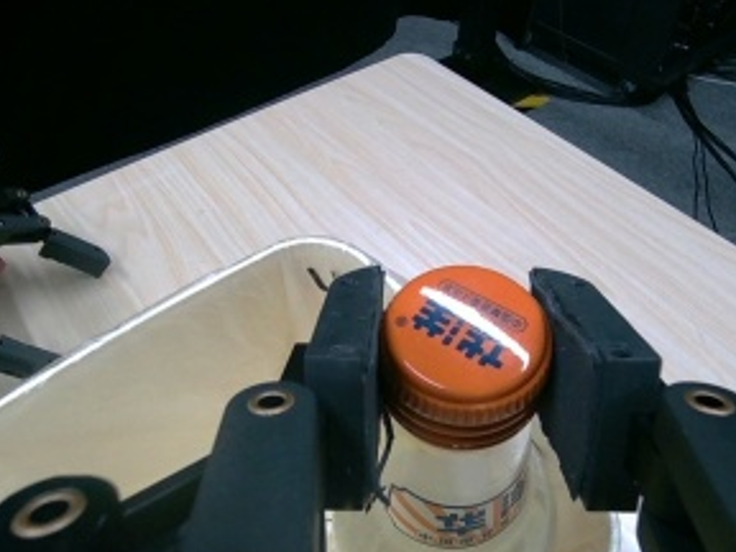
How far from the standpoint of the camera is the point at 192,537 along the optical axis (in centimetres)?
5.0

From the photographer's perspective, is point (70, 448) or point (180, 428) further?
point (180, 428)

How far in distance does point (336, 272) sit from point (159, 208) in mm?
269

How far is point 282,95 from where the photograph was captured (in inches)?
56.37

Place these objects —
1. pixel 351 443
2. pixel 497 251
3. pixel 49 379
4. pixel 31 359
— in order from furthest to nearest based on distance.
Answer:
pixel 497 251 > pixel 31 359 > pixel 49 379 > pixel 351 443

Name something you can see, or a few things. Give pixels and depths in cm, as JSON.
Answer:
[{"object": "orange cap", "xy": [463, 338], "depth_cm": 8.6}]

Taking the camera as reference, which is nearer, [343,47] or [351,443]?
[351,443]

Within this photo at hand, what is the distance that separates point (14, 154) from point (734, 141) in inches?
68.47

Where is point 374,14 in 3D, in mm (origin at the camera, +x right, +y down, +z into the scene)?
(19, -707, 1496)

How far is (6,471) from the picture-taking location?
0.187 metres

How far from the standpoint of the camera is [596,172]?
0.462m

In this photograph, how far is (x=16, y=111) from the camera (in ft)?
3.425

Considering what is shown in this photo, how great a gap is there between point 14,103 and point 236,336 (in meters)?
1.041

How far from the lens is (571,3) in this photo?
1.557 m

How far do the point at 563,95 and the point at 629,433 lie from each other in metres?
1.729

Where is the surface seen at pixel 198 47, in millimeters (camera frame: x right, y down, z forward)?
(-360, -488, 1207)

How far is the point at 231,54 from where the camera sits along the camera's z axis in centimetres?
127.3

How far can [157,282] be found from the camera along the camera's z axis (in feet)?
1.308
